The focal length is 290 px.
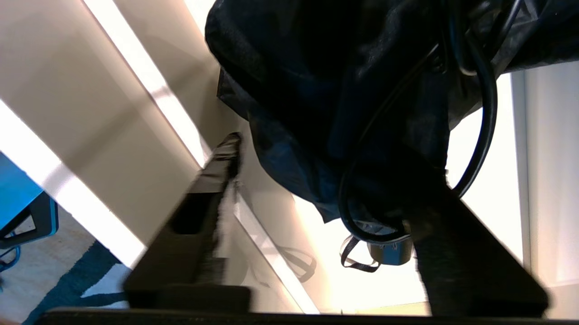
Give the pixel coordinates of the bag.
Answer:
(317,90)

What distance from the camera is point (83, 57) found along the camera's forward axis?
4.35 inches

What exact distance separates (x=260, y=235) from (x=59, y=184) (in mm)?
113

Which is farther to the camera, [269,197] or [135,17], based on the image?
[269,197]

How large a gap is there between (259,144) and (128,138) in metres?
0.054

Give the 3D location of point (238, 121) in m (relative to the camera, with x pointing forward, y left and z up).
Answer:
(0.188, 0.034, 0.028)

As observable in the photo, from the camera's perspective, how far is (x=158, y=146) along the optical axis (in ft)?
0.439

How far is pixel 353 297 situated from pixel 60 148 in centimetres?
31.4

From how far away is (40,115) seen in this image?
9.6 cm

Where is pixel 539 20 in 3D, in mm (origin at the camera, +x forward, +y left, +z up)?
(113, -98, 57)

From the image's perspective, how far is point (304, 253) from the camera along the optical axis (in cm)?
24.8

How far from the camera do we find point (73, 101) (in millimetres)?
104

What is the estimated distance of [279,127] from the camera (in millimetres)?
113

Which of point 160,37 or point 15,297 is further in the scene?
point 15,297

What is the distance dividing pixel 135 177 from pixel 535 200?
275 mm

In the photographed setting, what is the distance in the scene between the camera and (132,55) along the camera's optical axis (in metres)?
0.128

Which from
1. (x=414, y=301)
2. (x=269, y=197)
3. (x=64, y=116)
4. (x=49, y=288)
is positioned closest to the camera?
(x=64, y=116)

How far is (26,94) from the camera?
0.308ft
